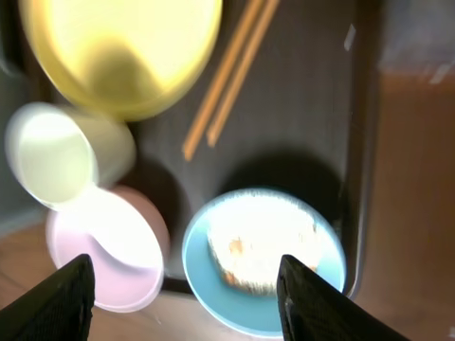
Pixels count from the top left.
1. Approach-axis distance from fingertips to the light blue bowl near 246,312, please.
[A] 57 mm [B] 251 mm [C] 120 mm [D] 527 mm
C
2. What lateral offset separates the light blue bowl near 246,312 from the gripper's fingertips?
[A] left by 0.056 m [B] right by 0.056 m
B
